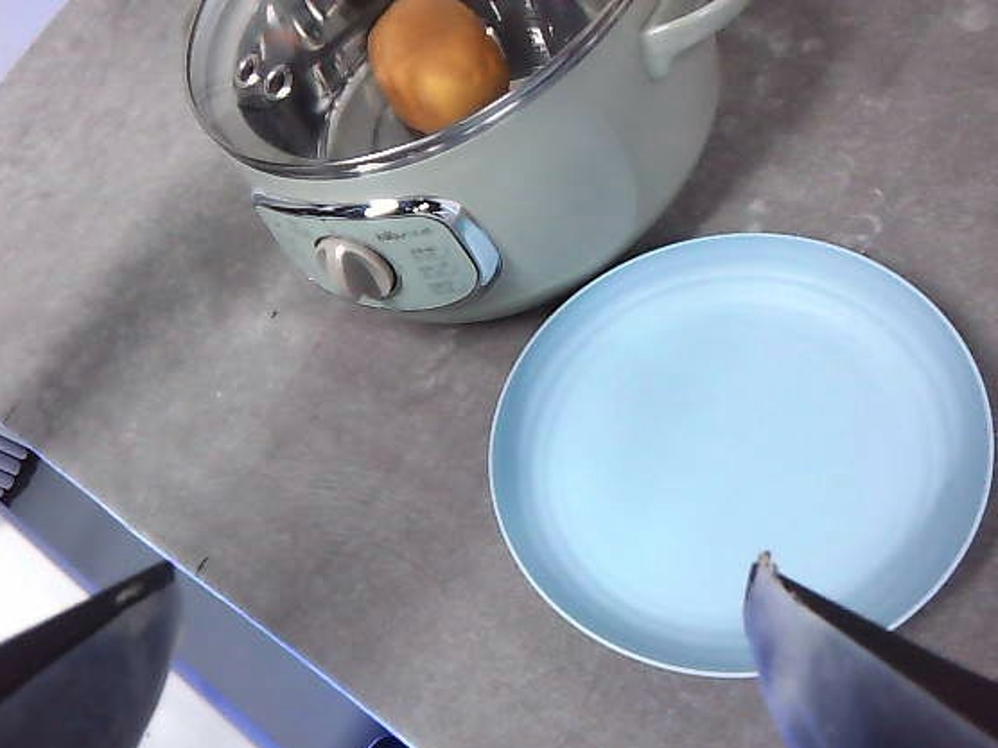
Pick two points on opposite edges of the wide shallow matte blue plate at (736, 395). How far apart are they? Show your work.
Physical size ≈ 20.1 cm
Edge pixels: (501, 529), (976, 371)
Apparent size = sqrt((976 - 501)^2 + (529 - 371)^2) = 501 px
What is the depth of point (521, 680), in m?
0.352
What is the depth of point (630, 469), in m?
0.370
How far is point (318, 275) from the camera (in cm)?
39.5
